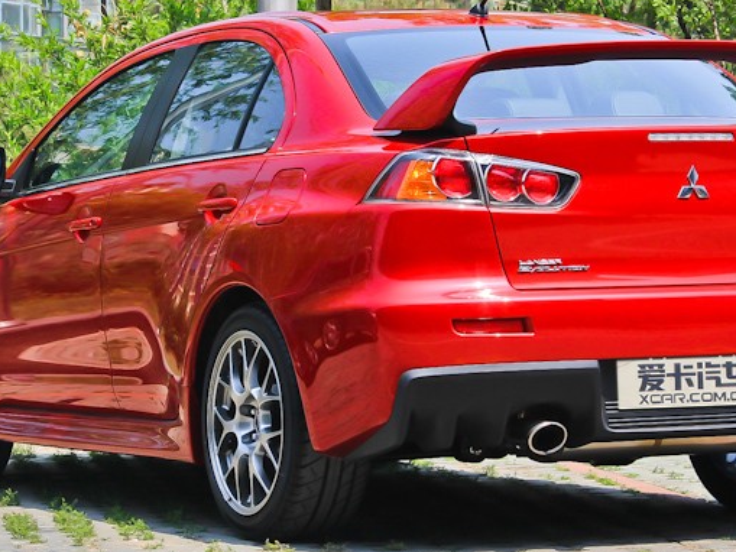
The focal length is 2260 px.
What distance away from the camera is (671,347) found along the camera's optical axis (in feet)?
23.2

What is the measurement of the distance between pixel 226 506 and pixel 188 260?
854 millimetres

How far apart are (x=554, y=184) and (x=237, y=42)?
5.85 ft

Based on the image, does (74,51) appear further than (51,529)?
Yes

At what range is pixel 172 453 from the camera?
26.5 ft

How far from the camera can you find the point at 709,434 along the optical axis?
7.18 m

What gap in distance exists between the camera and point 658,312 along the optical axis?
7.03 meters

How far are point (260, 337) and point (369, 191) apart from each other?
0.73 meters

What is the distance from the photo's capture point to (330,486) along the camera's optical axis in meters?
7.33

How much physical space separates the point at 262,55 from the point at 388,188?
1.29 meters

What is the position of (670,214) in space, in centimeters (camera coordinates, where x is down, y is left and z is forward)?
(-19, -95, 708)

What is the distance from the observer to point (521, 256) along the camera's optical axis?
6.93 m

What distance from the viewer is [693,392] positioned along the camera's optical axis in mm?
7099

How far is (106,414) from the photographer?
8.57 m

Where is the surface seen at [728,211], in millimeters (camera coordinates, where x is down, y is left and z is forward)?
(-204, -1142, 7147)

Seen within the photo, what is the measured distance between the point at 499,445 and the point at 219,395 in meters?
1.19

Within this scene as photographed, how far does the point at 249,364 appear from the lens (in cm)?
754

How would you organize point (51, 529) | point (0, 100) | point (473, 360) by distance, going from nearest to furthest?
point (473, 360) → point (51, 529) → point (0, 100)

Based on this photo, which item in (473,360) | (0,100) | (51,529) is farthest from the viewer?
(0,100)

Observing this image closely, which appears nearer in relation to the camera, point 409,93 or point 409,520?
point 409,93

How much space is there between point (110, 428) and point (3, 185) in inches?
56.8

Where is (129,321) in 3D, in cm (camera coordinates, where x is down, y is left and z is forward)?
(17, 87, 826)

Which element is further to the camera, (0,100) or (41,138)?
(0,100)
